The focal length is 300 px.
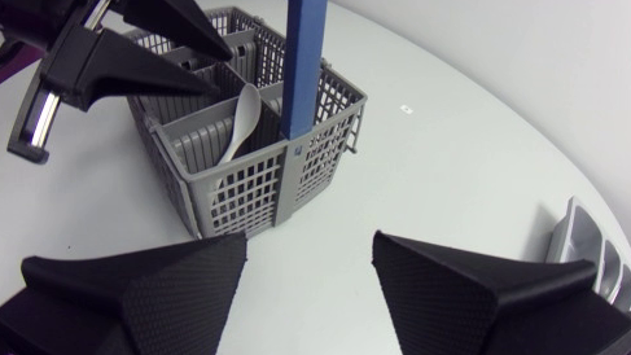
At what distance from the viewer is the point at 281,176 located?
0.199m

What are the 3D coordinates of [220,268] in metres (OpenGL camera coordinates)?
(-0.030, -0.030, -0.088)

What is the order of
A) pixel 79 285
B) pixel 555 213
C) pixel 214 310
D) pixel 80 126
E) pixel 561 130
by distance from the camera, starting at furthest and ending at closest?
pixel 561 130
pixel 555 213
pixel 80 126
pixel 214 310
pixel 79 285

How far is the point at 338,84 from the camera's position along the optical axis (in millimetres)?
236

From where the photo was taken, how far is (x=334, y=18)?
0.612 m

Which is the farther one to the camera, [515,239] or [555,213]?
[555,213]

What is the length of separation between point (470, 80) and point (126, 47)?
0.636 metres

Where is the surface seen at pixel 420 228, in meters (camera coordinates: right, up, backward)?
(0.112, -0.055, -0.298)

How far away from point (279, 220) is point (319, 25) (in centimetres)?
17.0

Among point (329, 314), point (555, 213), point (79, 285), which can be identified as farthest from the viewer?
point (555, 213)

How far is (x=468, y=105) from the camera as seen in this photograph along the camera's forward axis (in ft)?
1.585

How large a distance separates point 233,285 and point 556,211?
0.492m

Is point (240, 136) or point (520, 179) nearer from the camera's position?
point (240, 136)

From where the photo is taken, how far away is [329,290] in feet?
0.795

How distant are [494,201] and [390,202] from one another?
0.528 feet

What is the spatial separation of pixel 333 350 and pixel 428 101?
40.4 centimetres

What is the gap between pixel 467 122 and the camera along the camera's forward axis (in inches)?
17.52

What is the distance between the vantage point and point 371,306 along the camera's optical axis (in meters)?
0.239

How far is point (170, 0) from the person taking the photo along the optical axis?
0.120 metres

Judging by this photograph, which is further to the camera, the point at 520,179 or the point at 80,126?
the point at 520,179

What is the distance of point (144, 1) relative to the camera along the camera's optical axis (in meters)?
0.119

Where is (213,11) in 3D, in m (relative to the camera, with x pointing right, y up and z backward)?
(-0.119, 0.192, -0.288)

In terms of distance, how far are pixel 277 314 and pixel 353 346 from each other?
0.223 feet
